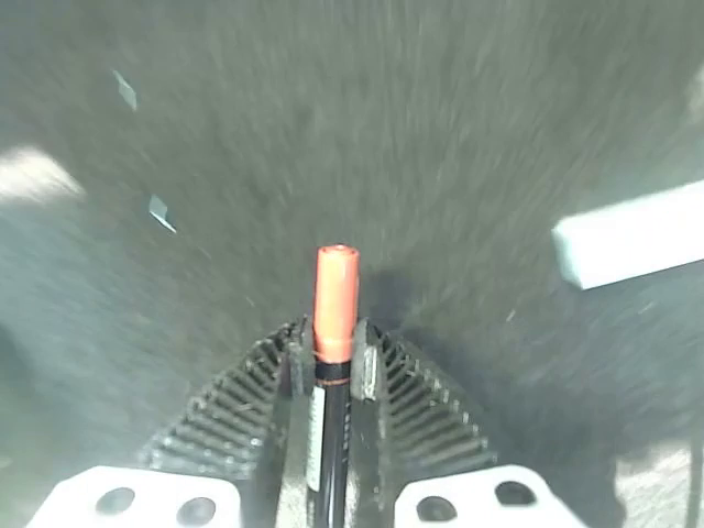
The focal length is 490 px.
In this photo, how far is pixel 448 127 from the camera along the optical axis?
148 mm

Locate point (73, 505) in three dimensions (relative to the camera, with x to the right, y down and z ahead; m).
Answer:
(-0.043, 0.036, 0.073)

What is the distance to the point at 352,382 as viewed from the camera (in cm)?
13.1

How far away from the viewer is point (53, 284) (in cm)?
16.2

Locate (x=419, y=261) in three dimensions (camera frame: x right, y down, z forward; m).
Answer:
(0.017, -0.001, 0.155)

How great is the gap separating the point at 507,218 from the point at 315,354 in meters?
0.07

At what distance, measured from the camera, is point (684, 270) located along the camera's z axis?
0.510 ft

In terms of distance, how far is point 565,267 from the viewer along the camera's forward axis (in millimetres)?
155

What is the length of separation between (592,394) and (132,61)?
0.588ft

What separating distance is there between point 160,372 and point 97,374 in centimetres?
2.1

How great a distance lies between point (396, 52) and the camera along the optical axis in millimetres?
146

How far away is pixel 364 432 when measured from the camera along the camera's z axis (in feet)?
0.51

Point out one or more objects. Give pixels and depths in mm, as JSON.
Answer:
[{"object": "white block", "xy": [634, 243], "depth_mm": 154}, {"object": "orange cap", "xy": [336, 287], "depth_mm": 128}]

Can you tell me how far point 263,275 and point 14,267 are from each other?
81 millimetres

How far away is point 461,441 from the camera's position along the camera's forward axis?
0.300 ft
